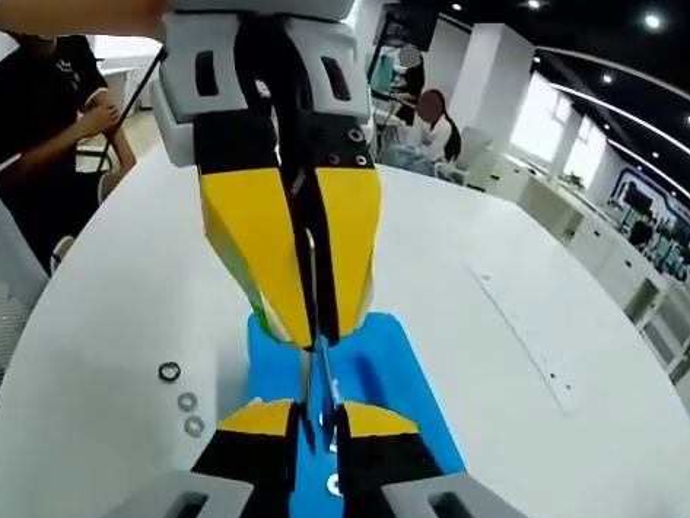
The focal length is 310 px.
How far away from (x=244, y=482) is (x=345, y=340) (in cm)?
20.1

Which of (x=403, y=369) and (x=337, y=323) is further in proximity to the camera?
(x=403, y=369)

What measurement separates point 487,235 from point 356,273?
2.125 ft

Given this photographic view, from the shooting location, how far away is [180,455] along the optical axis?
0.152 m

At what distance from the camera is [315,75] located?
0.095 meters

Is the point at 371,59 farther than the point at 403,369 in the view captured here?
Yes

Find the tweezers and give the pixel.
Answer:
(327, 371)

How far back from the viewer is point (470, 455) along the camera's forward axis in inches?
8.35

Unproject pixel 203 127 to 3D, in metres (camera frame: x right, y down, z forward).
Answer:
(-0.038, -0.036, 0.073)

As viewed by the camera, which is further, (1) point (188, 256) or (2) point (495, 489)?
(1) point (188, 256)

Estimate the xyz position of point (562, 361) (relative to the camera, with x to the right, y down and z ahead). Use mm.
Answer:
(323, 147, 353)

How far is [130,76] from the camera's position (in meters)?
2.742

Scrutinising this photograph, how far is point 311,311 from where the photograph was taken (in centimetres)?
7.6

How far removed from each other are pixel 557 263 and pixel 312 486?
802 mm

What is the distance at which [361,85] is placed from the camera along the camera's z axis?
0.101 metres

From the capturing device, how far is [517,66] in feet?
10.296

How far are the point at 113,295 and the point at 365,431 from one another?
0.900 ft

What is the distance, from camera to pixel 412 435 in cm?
7.8
